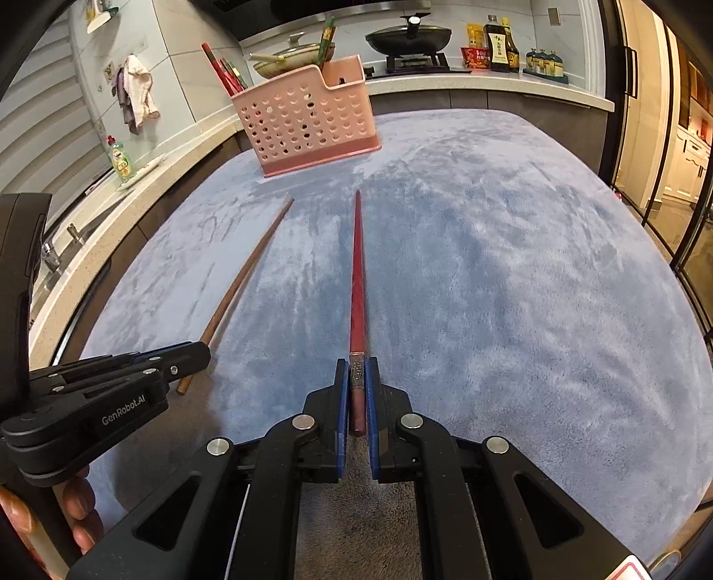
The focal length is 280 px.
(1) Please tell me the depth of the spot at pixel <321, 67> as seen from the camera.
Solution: It's roughly 11in from the lens.
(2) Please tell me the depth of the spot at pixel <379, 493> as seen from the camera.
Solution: It's roughly 4in from the lens.
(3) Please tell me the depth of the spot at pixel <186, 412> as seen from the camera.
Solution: It's roughly 6in from the lens.
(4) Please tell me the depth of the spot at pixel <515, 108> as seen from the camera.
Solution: It's roughly 23in from the lens.
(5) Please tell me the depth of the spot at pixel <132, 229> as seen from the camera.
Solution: It's roughly 16in from the lens.
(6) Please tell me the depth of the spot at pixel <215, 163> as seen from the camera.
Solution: It's roughly 25in from the lens.
